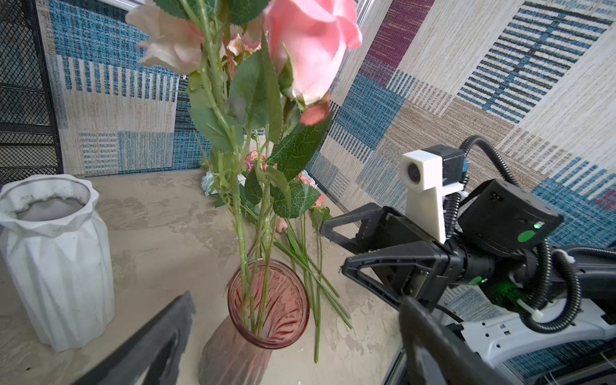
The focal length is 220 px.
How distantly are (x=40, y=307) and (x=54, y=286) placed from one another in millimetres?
48

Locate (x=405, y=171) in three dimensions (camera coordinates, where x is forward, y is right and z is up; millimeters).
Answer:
(220, 111, 14)

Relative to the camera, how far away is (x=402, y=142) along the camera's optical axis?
0.737m

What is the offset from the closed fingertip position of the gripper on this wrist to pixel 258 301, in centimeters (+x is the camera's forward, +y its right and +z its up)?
(19.0, -4.8, -9.1)

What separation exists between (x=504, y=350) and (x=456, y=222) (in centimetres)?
31.3

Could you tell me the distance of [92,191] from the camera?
0.230 metres

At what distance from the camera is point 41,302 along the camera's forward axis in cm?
23.7

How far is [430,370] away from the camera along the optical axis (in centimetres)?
8.2

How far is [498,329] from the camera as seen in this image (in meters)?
0.385

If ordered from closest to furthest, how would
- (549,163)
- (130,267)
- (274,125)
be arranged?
1. (274,125)
2. (130,267)
3. (549,163)

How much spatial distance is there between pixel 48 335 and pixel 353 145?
2.870 feet

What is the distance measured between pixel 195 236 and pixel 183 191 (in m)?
0.155

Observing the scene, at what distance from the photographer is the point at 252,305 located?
10.61 inches

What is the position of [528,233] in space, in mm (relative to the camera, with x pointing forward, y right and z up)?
(204, 221, -42)

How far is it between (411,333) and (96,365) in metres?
0.110

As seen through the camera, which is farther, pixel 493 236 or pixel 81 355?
pixel 81 355

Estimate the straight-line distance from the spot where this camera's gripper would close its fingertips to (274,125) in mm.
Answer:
99

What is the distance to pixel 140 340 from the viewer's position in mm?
67

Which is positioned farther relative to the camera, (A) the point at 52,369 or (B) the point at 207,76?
(A) the point at 52,369

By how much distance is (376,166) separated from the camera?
0.813 metres

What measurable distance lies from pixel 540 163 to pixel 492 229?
51.0cm

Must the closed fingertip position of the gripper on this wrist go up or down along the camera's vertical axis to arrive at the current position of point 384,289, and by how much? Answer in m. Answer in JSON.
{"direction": "down", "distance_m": 0.039}

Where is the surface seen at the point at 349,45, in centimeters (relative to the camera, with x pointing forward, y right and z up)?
(12.7, 3.2, 7.7)

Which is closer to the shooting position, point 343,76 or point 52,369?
point 52,369

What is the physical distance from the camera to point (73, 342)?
29.8cm

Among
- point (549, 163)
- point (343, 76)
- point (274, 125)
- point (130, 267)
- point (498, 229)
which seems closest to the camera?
point (274, 125)

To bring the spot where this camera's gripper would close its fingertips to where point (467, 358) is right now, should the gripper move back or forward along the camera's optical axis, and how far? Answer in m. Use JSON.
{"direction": "back", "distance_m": 0.029}
